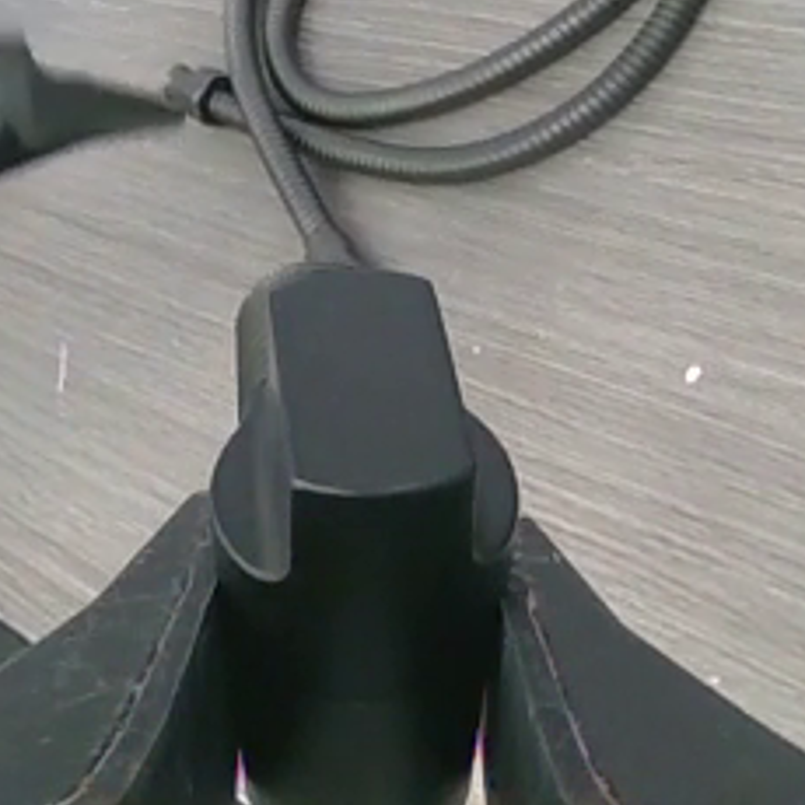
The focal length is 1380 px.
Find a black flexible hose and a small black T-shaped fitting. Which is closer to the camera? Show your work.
Black flexible hose: at (299, 117), depth ~ 55.4 cm
Small black T-shaped fitting: at (362, 491), depth ~ 9.6 cm
Compare the depths: 9.6 < 55.4
Closer: small black T-shaped fitting
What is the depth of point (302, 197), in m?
0.52
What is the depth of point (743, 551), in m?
0.40
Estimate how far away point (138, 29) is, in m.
0.65
